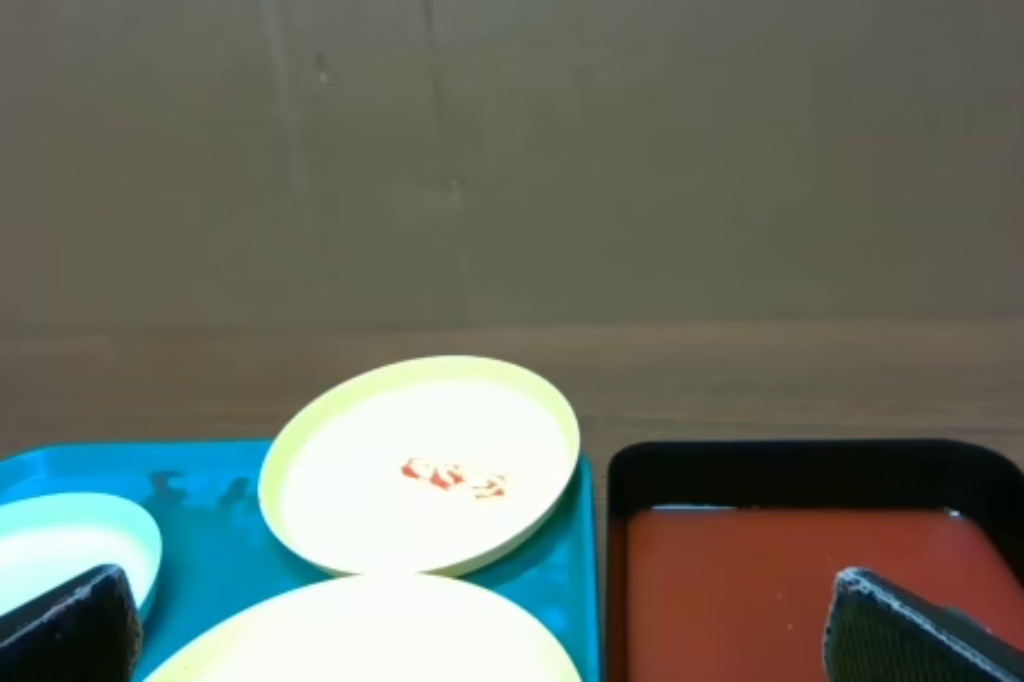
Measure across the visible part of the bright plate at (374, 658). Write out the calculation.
Actual size ≈ 16.6 cm
Edges: (169, 659), (567, 659)
Size in the image = 567 - 169 = 398 px
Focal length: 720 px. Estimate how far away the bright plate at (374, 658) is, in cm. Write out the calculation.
Distance from the camera = focal length · actual size / size in the image = 720 · 16.6 / 398 = 30.0 cm
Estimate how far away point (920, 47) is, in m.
0.501
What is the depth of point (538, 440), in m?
0.431
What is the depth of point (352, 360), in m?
0.621
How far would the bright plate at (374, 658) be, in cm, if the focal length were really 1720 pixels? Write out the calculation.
Distance from the camera = focal length · actual size / size in the image = 1720 · 16.6 / 398 = 71.7 cm
